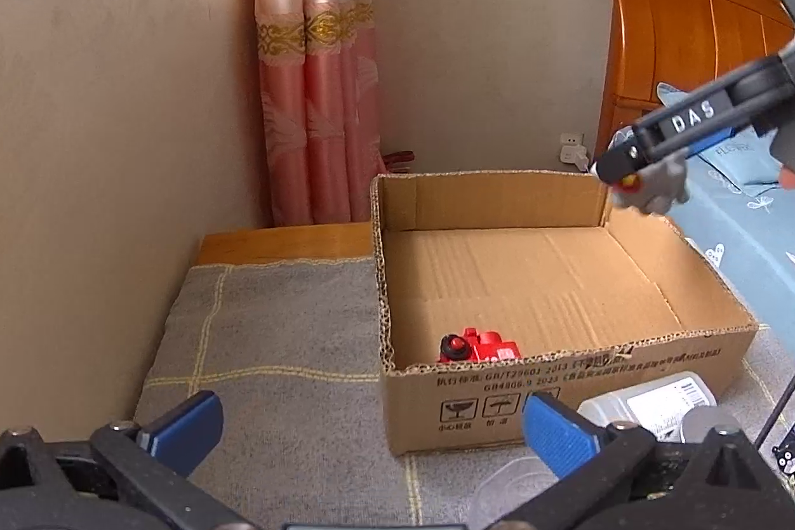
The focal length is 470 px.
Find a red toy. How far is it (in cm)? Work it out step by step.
Location: (475, 346)
Endpoints: (440, 346), (513, 342)
Apparent size = √((513 - 440)² + (346 - 342)²) = 73 px
Actual size ≈ 4.7 cm
Depth = focal length · actual size / apparent size = 470 · 4.7 / 73 = 30.3 cm
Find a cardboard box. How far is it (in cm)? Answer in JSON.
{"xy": [606, 300], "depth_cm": 36.0}
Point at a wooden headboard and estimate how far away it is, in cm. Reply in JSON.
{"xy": [694, 14], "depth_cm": 99.0}
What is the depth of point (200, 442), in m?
0.117
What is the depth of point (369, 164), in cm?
106.1
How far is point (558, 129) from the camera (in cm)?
137.2
